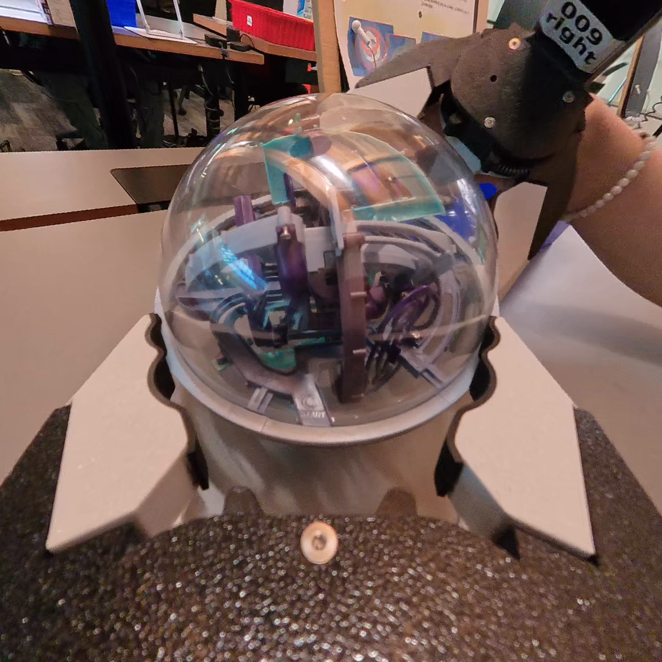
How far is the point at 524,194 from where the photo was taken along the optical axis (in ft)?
0.565

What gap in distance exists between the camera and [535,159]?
0.168m

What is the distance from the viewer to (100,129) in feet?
4.930

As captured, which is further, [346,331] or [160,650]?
[346,331]

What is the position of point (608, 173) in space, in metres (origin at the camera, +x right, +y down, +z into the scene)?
(0.195, -0.112, 0.223)

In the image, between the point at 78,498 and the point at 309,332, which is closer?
the point at 78,498

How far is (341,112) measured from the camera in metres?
0.111

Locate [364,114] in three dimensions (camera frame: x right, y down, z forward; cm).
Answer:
(1.2, -7.9, 11.2)

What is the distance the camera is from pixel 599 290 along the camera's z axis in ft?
1.333

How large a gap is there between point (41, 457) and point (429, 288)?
0.112 meters

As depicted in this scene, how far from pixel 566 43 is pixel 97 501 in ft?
0.863

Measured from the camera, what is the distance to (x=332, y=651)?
3.9 cm

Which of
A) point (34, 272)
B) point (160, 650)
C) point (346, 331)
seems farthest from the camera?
point (34, 272)

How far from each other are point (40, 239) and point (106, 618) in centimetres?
32.7

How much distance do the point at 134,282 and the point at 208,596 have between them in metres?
0.257

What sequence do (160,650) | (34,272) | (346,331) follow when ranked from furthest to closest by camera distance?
1. (34,272)
2. (346,331)
3. (160,650)

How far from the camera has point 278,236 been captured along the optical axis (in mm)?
94

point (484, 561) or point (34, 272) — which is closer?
point (484, 561)

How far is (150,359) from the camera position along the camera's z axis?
3.68 inches

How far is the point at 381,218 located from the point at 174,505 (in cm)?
9.4

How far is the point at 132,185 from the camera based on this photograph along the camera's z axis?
0.347 metres

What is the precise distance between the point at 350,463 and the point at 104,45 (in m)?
0.732

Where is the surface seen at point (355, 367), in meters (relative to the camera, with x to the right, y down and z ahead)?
(0.007, 0.011, 0.095)
